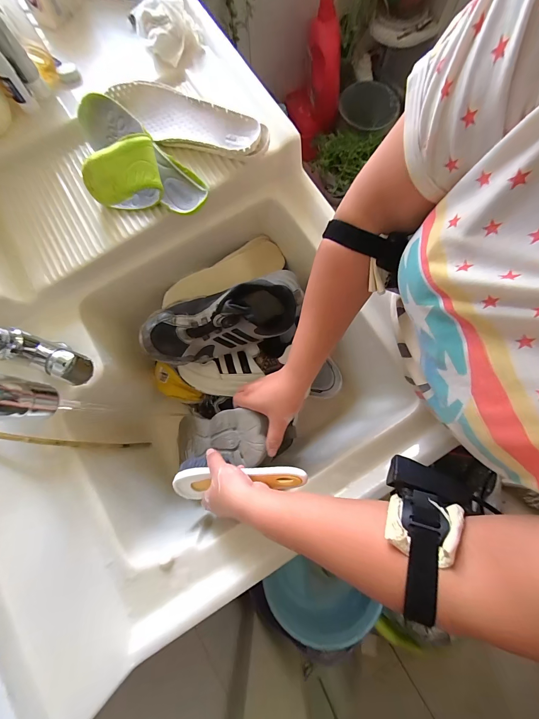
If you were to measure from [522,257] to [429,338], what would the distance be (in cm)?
8.8

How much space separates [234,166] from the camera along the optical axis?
435 millimetres

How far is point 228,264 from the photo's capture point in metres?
0.51

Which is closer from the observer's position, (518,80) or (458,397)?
(518,80)

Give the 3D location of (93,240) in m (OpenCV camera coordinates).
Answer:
(-0.254, -0.172, 0.429)

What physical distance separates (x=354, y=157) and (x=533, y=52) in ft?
4.29

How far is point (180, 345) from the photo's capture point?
1.552 feet

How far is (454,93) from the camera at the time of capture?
19.5cm

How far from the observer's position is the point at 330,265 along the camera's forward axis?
1.026ft

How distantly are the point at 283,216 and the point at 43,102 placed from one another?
1.346 ft

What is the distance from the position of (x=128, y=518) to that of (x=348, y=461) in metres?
0.33

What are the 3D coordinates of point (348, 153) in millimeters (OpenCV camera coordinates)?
(333, -873, 1270)

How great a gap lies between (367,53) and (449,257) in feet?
5.67

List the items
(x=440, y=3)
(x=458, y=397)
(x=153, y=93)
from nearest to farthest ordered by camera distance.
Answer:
(x=458, y=397) → (x=153, y=93) → (x=440, y=3)

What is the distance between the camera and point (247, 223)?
518 mm

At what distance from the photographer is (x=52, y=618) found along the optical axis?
32.0 centimetres

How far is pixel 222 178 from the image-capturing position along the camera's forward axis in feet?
1.43

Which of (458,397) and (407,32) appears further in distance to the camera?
(407,32)

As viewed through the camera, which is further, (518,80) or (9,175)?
(9,175)

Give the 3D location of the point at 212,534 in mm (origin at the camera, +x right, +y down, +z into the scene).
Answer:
(-77, 235, 392)

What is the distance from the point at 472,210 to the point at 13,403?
0.30 metres

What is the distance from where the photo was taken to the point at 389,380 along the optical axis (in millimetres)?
467

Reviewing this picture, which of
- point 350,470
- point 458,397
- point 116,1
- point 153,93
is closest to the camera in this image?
point 458,397
